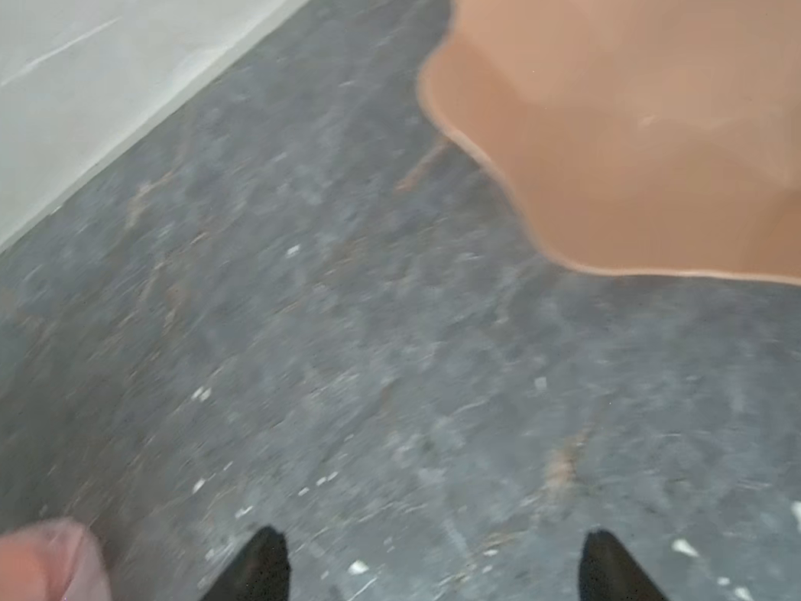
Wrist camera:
do i go right to grab the peach wavy-edged plate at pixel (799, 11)?
=> yes
Would the peach wavy-edged plate remain out ahead of the end effector after it moves 290 mm forward?
=> no
